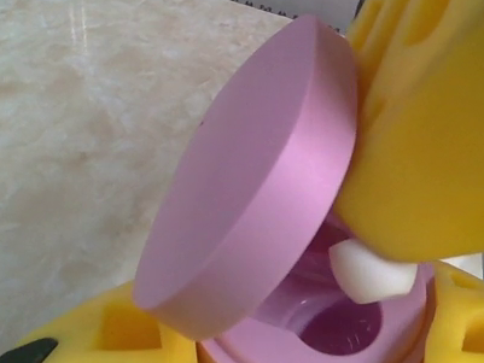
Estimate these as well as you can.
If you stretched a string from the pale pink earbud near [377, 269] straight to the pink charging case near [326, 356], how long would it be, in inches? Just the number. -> 0.5
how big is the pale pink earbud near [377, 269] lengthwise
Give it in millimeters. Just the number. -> 13
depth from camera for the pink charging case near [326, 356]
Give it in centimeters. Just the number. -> 6.3
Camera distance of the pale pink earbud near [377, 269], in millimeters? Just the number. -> 66
